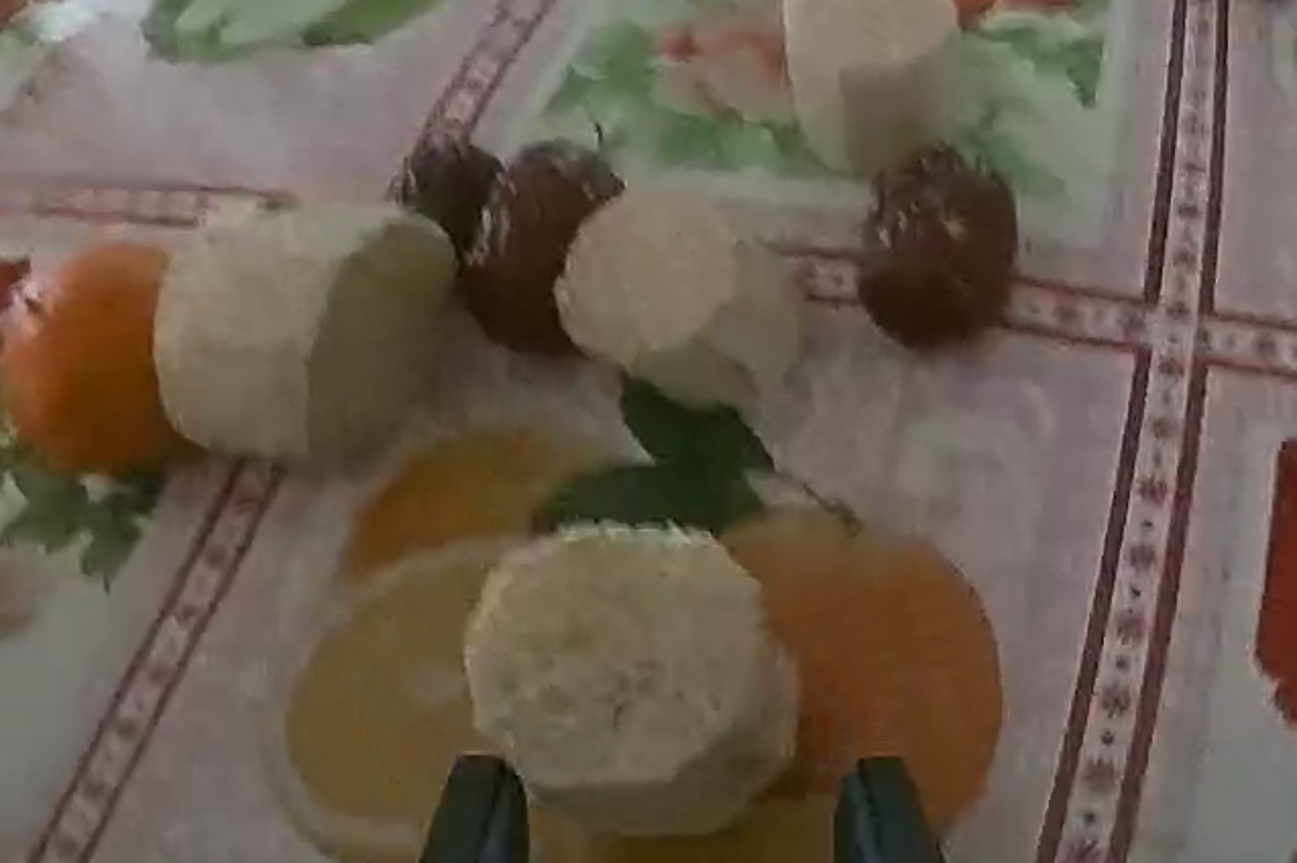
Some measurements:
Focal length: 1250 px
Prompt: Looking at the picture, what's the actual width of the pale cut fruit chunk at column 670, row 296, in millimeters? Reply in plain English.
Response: The real-world width of the pale cut fruit chunk at column 670, row 296 is close to 23 mm.

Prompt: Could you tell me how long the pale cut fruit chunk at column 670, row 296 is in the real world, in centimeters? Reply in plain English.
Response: From one end to the other, the pale cut fruit chunk at column 670, row 296 is roughly 3.2 cm.

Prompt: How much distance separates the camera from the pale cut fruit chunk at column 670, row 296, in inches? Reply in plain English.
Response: From the lens, the pale cut fruit chunk at column 670, row 296 is about 5.9 in away.

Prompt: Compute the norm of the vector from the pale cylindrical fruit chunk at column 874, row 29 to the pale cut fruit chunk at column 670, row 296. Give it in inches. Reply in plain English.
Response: Taking depth into account, the pale cylindrical fruit chunk at column 874, row 29 and the pale cut fruit chunk at column 670, row 296 are 2.0 in apart.

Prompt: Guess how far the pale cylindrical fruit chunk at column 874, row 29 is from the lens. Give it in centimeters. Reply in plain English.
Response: The camera sees the pale cylindrical fruit chunk at column 874, row 29 at a depth of 16.3 cm.

